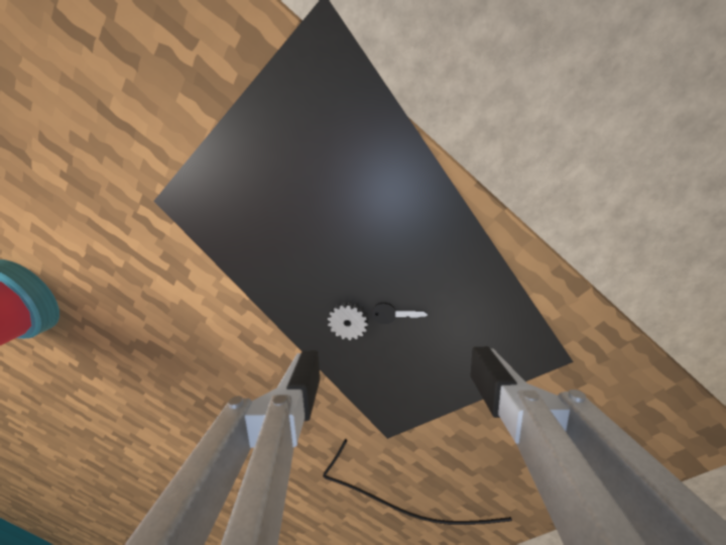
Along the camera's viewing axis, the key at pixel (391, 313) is 26.4 cm out.
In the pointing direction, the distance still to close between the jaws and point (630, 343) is 10.9 cm.
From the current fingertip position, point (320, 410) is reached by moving 6.6 cm left, 16.5 cm down and 16.2 cm forward.
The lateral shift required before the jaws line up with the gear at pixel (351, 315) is 2.7 cm left.
